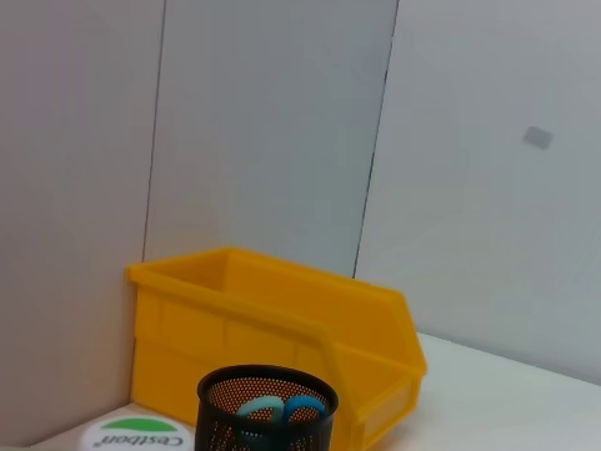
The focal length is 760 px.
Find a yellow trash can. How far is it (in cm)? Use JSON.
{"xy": [219, 309], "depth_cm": 56.8}
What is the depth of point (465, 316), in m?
0.938
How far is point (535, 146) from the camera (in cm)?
87.2
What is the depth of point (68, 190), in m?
0.529
